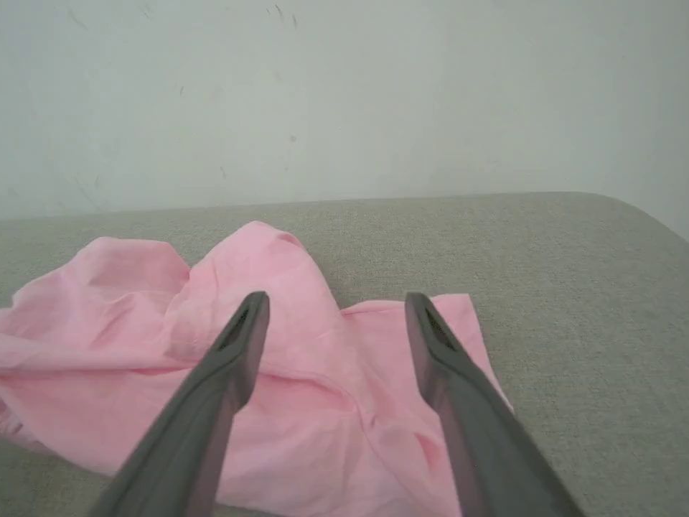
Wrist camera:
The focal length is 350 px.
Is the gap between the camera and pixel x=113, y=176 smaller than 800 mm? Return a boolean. true
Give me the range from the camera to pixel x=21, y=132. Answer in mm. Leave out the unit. 537
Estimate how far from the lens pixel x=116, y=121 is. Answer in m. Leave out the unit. 0.525
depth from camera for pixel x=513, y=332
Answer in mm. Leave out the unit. 242
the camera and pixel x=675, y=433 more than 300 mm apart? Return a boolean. false
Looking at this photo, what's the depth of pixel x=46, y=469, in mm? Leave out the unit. 181
